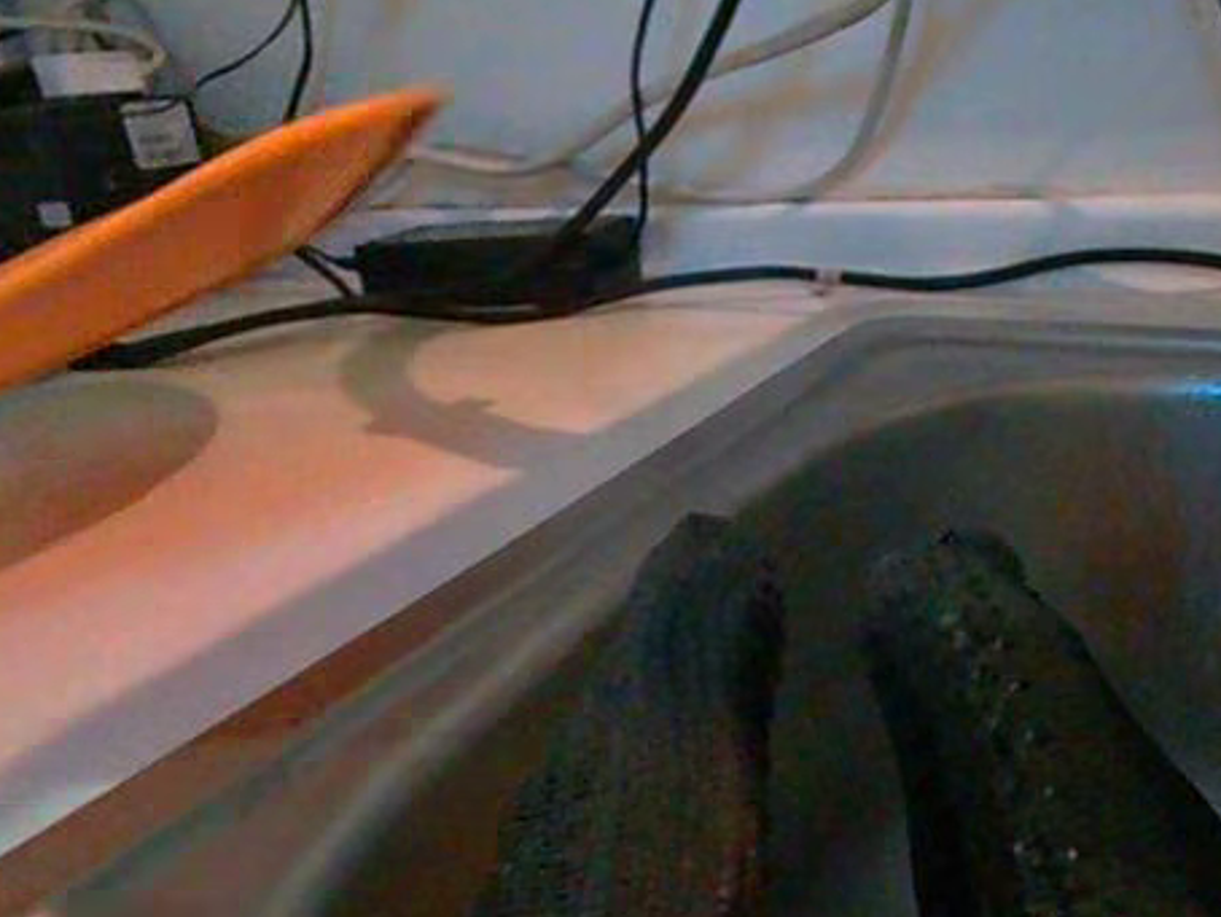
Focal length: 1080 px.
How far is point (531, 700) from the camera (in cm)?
21.7
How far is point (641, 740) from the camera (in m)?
0.069
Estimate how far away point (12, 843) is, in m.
0.171
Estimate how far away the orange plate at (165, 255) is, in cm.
20.2
